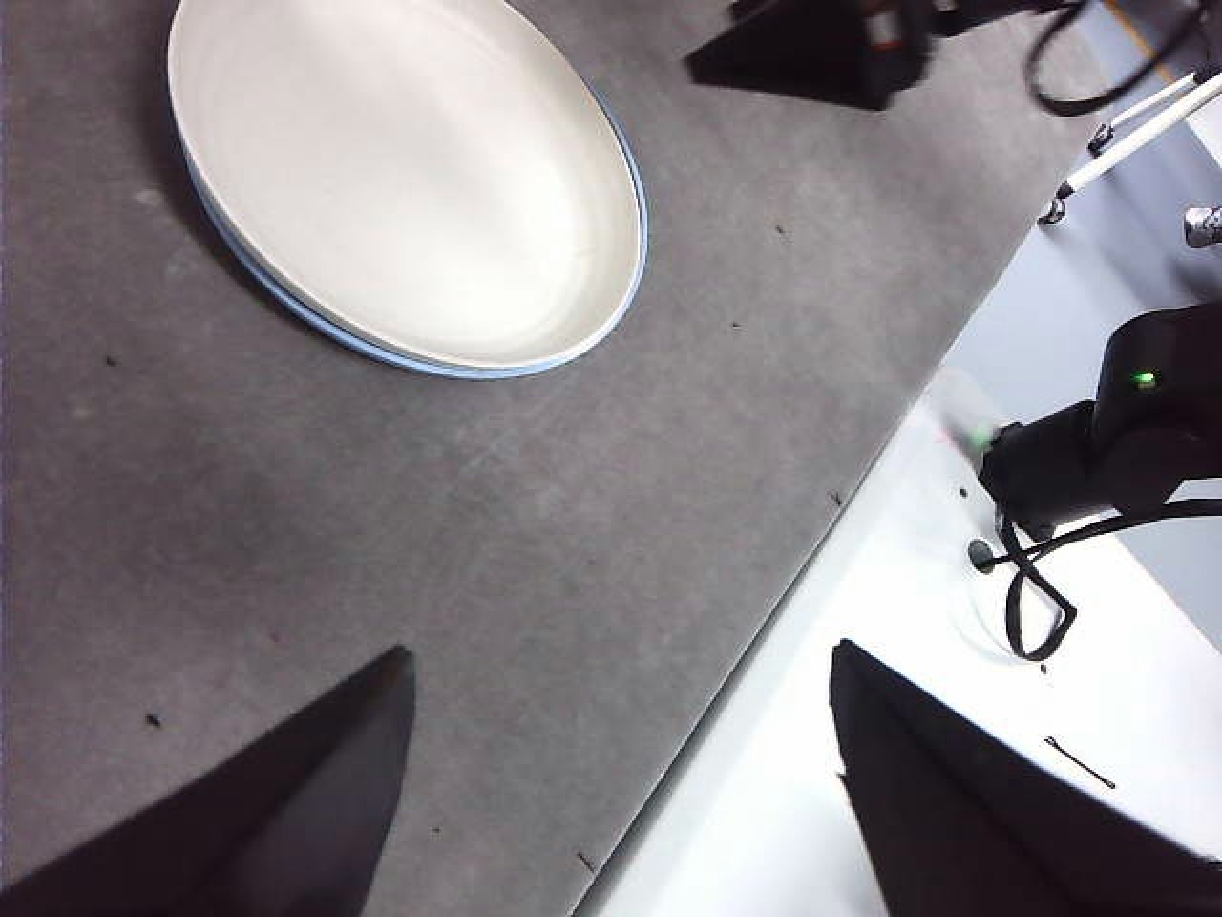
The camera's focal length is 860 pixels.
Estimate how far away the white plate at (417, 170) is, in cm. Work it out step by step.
Physical span ~ 19.7 cm
Edge pixels: (201, 187), (638, 187)
Span in pixels = 638 - 201 = 437 px
Depth = focal length * physical span / span in pixels = 860 * 19.7 / 437 = 38.8 cm
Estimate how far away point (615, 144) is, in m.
0.428
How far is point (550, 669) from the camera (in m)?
0.343
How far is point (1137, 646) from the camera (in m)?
0.536
